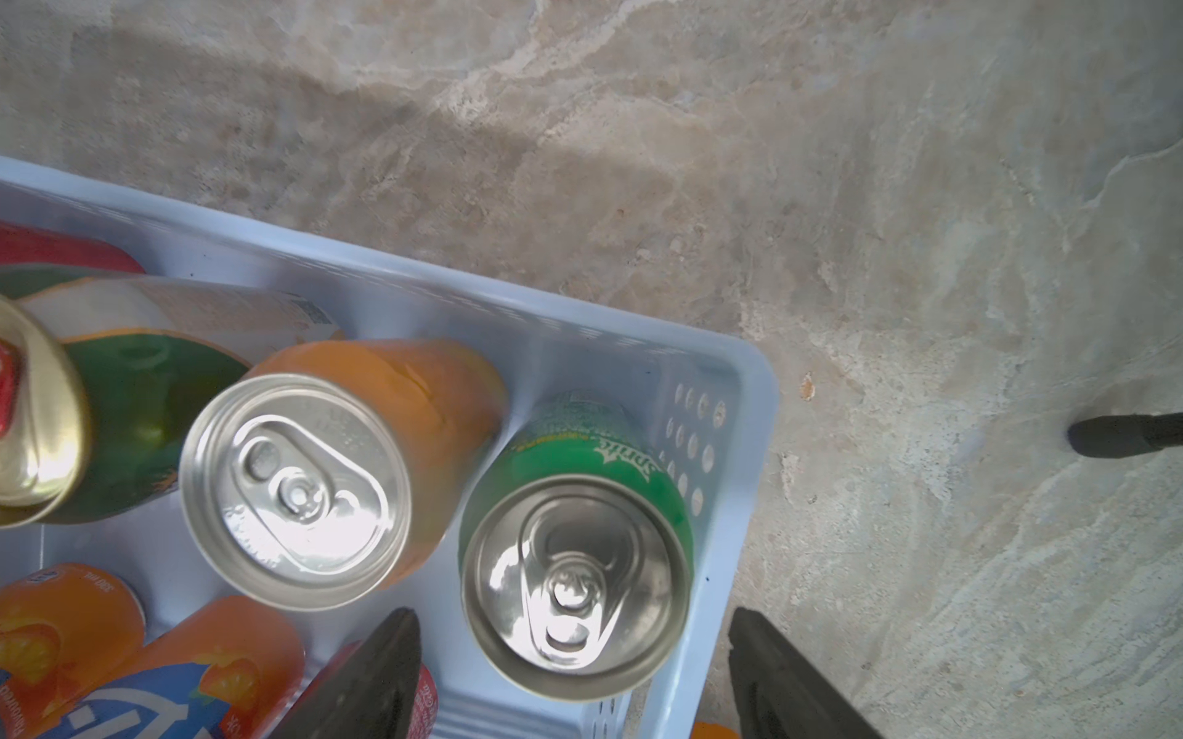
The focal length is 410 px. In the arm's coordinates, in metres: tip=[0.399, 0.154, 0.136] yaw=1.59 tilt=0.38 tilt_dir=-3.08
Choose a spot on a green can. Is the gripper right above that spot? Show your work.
Green can: pixel (577, 547)
Where the gripper would land: (576, 612)
Gap right in the picture ~ -0.001 m
Gap up in the picture ~ 0.015 m
Picture right, in the arm's axes = (cos(yaw), sin(yaw)) = (cos(1.59), sin(1.59)) = (-0.019, 1.000)
Picture up, in the arm's axes = (-sin(yaw), cos(yaw)) = (-1.000, -0.019)
Move = gap right * picture right + gap up * picture up = -0.001 * (-0.019, 1.000) + 0.015 * (-1.000, -0.019) = (-0.015, -0.001) m
Goal = tip + move = (0.399, 0.154) + (-0.015, -0.001) = (0.384, 0.153) m
Distance to move = sqrt((-0.015)**2 + (-0.001)**2) = 0.015 m
Lined up (within 0.02 m)? 0.015 < 0.02, so yes
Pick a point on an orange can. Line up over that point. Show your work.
Orange can: pixel (84, 648)
Where the gripper would land: (576, 612)
Gap right in the picture ~ -0.234 m
Gap up in the picture ~ -0.072 m
Picture right, in the arm's axes = (cos(yaw), sin(yaw)) = (cos(1.59), sin(1.59)) = (-0.019, 1.000)
Picture up, in the arm's axes = (-sin(yaw), cos(yaw)) = (-1.000, -0.019)
Move = gap right * picture right + gap up * picture up = -0.234 * (-0.019, 1.000) + (-0.072) * (-1.000, -0.019) = (0.076, -0.233) m
Goal = tip + move = (0.399, 0.154) + (0.076, -0.233) = (0.475, -0.079) m
Distance to move = sqrt(0.076**2 + (-0.233)**2) = 0.245 m
Lined up before the move (within 0.02 m)? 0.245 >= 0.02, so no
